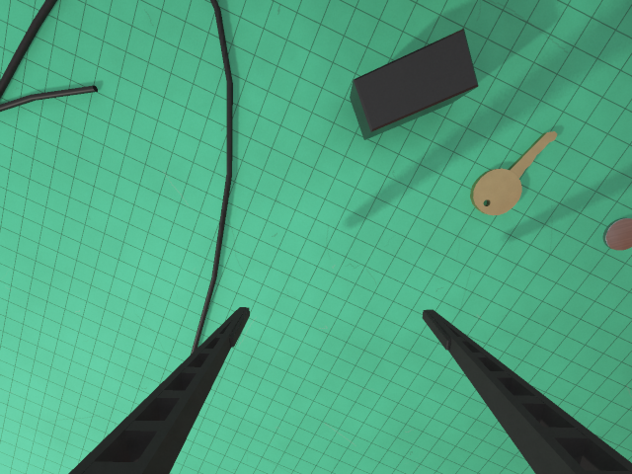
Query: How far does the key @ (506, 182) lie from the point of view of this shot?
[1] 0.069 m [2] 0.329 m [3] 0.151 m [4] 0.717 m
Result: 3
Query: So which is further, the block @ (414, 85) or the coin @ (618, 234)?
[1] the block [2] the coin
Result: 2
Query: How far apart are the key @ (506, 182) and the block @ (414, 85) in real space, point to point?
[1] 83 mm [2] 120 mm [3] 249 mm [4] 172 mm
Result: 1
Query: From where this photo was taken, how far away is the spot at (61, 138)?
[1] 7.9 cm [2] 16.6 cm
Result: 2
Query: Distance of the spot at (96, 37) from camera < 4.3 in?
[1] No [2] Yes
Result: 1
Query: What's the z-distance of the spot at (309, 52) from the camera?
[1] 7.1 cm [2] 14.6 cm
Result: 2
